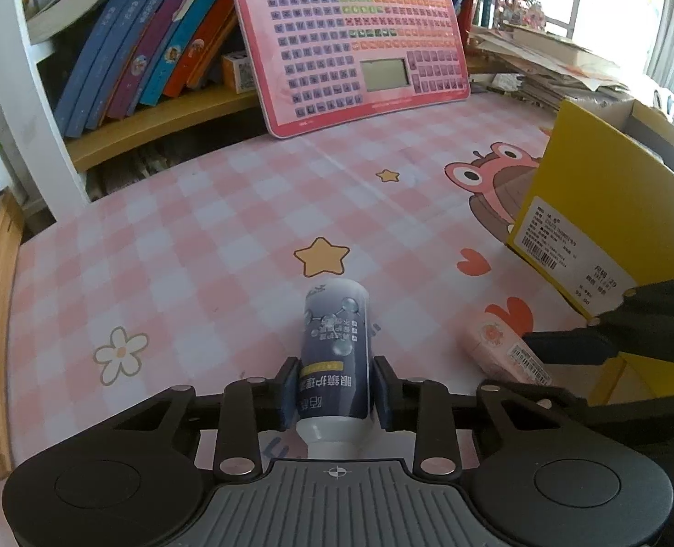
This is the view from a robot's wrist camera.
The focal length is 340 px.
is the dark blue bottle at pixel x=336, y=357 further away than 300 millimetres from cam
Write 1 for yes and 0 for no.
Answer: 0
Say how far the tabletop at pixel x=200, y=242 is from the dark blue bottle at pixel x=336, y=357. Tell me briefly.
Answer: About 147 millimetres, straight-line.
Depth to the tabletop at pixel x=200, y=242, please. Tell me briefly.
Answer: Looks like 229 millimetres.
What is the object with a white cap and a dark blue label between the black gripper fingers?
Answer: It is a small bottle.
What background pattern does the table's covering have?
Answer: Pink and white checks
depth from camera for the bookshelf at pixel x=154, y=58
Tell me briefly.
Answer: 279 millimetres, roughly.
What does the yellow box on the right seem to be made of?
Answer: It seems to be made of cardboard.
